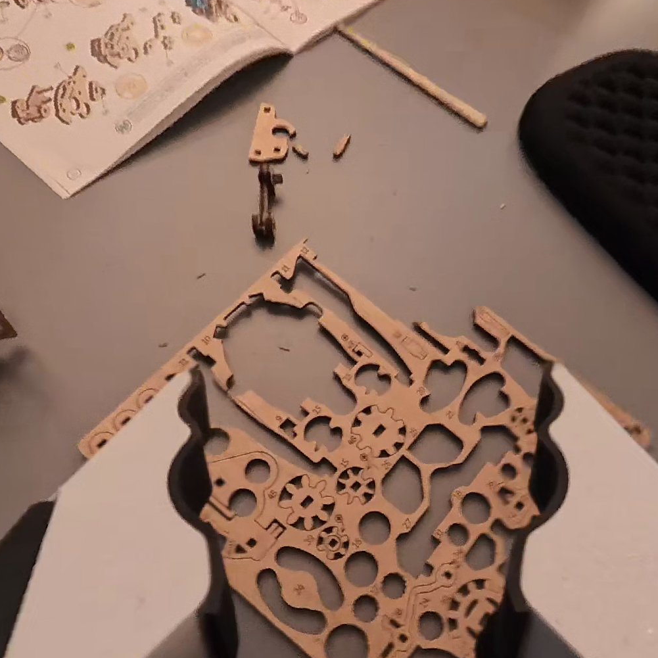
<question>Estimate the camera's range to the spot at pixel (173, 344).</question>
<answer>It's 23.8 centimetres away.</answer>
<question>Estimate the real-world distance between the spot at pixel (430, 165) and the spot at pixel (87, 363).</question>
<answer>That's roughly 19.6 centimetres.</answer>
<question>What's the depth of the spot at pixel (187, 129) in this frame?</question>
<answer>29.7 centimetres from the camera.</answer>
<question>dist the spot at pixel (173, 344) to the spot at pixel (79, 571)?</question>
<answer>Roughly 16.8 centimetres.</answer>
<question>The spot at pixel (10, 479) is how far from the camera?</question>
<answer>That's 20.7 centimetres.</answer>
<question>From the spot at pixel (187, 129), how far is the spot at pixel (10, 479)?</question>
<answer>It comes to 18.8 centimetres.</answer>
